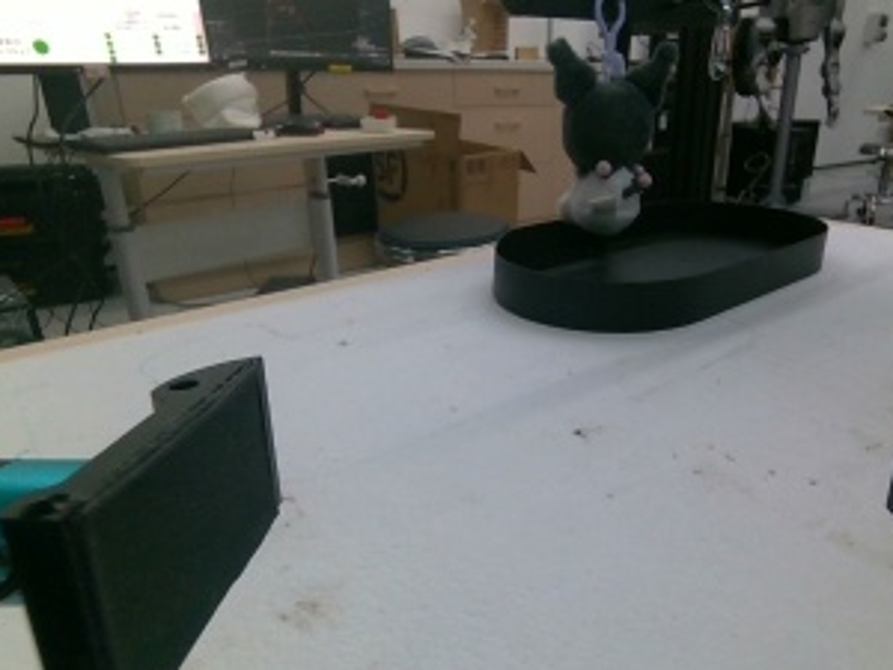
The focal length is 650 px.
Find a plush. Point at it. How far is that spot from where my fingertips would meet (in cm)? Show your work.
Where the fingertips would meet: at (577, 387), depth ≈ 11.2 cm
Plush: at (608, 105), depth ≈ 43.7 cm
Forward = object depth − fingertip depth = 43.7 − 11.2 = 32.5 cm
Right of the fingertips ≈ 5.2 cm
Down from the fingertips ≈ -17.2 cm
Straight-line distance = √(forward² + right² + down²) = √(32.5² + 5.2² + (-17.2)²) = 37.1 cm
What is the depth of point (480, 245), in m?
1.35
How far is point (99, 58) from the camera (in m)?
1.40
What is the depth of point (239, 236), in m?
1.85
